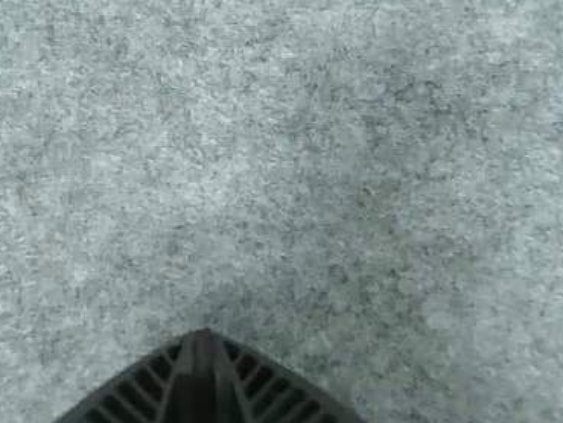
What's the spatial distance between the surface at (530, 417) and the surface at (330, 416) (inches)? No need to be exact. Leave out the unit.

3

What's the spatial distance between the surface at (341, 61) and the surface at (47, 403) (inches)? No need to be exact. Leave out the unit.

4

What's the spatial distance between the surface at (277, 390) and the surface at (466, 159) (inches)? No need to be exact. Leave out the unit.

4

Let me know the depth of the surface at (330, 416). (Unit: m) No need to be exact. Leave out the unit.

0.10

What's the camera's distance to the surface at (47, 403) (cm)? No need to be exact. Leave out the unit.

15

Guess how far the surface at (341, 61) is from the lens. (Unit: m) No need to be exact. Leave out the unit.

0.18

